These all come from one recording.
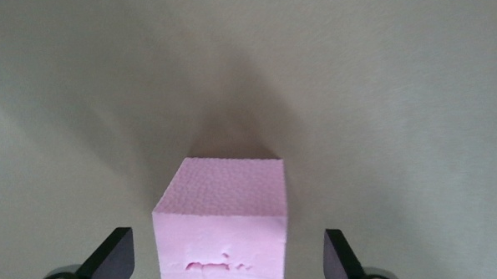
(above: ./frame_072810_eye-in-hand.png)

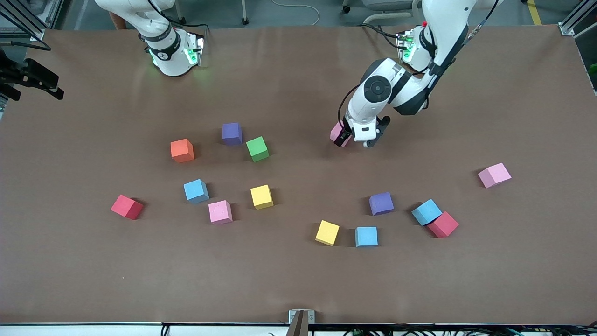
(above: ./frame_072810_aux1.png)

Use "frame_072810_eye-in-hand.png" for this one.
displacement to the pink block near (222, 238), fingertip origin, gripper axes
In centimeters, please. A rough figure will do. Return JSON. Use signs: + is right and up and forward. {"right_cm": 0, "up_cm": 1, "forward_cm": -2}
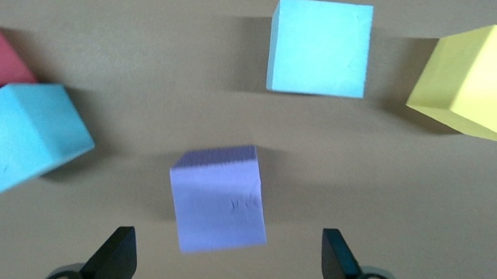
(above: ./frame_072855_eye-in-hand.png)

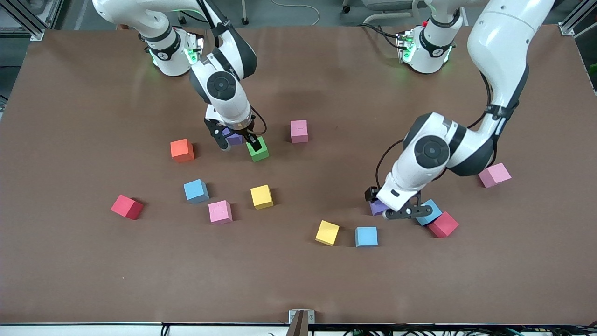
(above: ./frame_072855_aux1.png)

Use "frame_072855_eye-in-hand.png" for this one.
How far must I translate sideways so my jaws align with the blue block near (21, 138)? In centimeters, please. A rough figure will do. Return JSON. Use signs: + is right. {"right_cm": -14}
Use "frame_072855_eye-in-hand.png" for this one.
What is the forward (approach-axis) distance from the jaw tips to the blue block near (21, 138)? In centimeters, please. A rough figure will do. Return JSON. {"value_cm": 5}
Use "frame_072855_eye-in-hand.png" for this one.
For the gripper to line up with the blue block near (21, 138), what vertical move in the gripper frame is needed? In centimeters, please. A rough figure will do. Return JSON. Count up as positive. {"up_cm": 5}
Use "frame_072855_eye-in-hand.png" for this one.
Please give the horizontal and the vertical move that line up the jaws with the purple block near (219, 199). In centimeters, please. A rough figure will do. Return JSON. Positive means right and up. {"right_cm": -1, "up_cm": 1}
